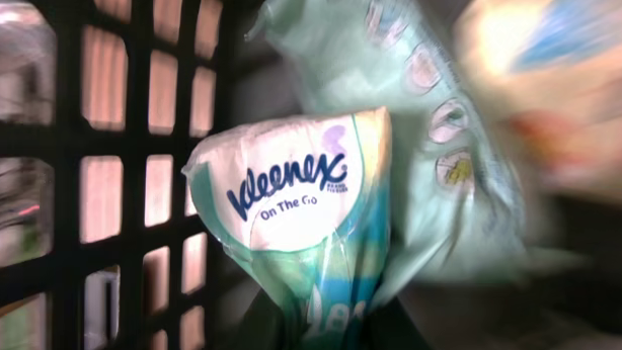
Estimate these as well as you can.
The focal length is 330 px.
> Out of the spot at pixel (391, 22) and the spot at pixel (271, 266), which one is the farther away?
the spot at pixel (391, 22)
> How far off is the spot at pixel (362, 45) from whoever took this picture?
11.6 cm
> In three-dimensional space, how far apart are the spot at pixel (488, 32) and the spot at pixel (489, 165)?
4.5 cm
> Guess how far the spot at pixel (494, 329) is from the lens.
12.5 cm
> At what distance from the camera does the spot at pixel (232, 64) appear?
14.7 cm
